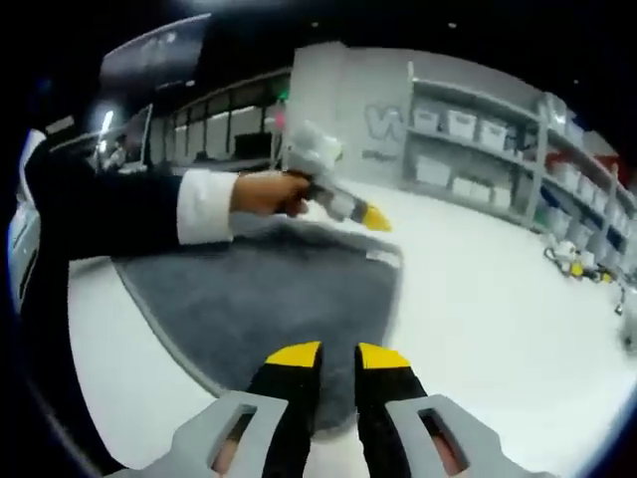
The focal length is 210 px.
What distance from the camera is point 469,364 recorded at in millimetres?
144

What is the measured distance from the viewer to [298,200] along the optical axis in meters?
0.318

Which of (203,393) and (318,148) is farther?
(318,148)

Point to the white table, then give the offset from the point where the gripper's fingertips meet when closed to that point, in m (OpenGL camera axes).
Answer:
[478, 299], offset (0.194, -0.015, -0.111)

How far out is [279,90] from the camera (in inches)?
114.14

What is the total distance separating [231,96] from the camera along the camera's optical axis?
3181mm

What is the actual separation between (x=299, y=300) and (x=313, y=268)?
6.6cm

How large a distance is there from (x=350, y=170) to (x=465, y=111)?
1.747 metres

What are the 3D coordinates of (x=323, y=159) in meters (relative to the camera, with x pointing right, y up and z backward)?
(-0.010, 0.121, -0.271)

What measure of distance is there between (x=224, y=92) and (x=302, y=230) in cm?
487.6

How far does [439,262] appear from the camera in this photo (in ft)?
1.081

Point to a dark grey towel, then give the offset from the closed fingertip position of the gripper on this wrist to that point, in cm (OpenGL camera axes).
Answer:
(269, 289), offset (-7.9, 1.1, -9.6)

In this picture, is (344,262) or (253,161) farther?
(253,161)

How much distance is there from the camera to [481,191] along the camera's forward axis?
180.3 cm

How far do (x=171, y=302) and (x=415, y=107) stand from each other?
9.198 feet

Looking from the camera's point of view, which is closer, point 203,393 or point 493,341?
point 203,393

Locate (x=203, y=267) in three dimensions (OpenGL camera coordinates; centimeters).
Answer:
(-16.9, -2.5, -24.4)

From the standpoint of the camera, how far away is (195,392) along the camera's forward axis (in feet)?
0.335

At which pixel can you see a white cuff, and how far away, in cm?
[204,207], 25.3 cm

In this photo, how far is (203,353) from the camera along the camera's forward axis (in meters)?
0.134
